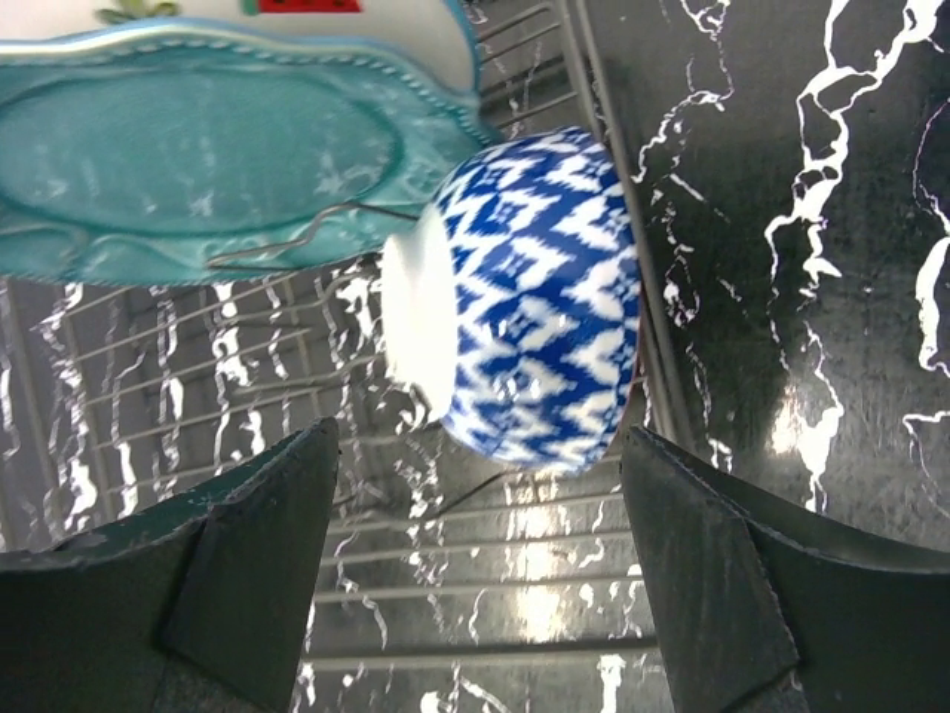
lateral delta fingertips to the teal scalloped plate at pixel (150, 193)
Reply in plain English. Relative to the jaws, the side-to-side position of the teal scalloped plate is 4.6 inches to the left.
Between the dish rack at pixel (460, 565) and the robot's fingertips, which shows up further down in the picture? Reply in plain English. The dish rack at pixel (460, 565) is further down in the picture.
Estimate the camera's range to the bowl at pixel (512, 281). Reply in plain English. The camera's distance to the bowl at pixel (512, 281) comes out to 5.9 inches.
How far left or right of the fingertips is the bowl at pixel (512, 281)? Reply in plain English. The left-right offset of the bowl at pixel (512, 281) with respect to the end effector is 0.4 inches to the right.
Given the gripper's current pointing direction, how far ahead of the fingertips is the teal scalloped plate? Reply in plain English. The forward distance from the fingertips along the gripper's pointing direction to the teal scalloped plate is 3.9 inches.
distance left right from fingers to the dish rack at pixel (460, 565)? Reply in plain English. Lining my fingers up with the dish rack takes a sideways move of 0.3 inches to the left.
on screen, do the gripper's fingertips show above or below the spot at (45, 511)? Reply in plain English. The gripper's fingertips appear above the spot at (45, 511) in the 2D image.
